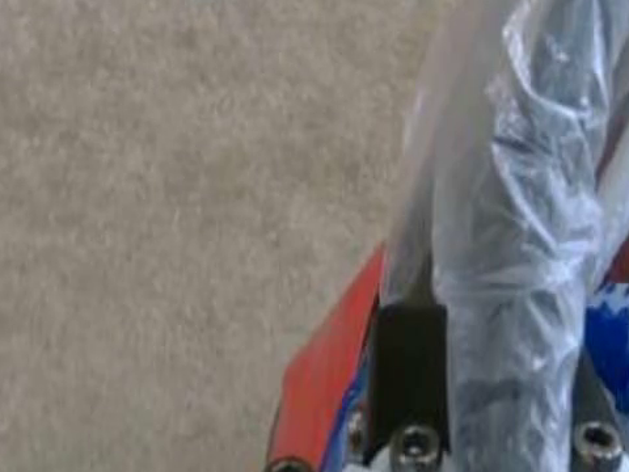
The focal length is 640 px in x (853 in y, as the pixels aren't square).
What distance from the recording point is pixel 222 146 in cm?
58.9

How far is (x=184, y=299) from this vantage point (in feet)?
1.701

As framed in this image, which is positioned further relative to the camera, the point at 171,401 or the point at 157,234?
the point at 157,234

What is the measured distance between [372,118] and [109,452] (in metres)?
0.338

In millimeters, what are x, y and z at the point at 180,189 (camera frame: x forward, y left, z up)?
(561, 110, 28)

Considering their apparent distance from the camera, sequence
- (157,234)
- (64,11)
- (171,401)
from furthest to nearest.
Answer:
(64,11), (157,234), (171,401)

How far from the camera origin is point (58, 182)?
539mm

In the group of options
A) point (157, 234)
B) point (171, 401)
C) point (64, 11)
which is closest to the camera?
point (171, 401)

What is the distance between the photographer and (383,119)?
0.645 m

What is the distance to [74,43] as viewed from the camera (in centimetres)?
60.1

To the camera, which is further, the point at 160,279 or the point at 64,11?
the point at 64,11

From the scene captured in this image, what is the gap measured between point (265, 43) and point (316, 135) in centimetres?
9.2

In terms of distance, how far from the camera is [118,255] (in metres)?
0.523

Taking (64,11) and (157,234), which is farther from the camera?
(64,11)

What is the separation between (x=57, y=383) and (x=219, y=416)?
0.367 feet

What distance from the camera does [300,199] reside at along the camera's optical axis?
582 mm

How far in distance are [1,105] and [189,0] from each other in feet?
0.611

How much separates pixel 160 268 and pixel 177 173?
0.071m

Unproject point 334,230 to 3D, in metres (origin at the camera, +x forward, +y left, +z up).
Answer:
(0.576, -0.020, 0.004)

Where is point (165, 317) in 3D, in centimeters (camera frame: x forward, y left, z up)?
(50.8, 11.1, -4.8)

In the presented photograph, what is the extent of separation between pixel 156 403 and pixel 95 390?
0.042 m

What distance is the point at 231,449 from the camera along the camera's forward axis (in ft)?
1.556

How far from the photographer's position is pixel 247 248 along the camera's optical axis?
21.62 inches
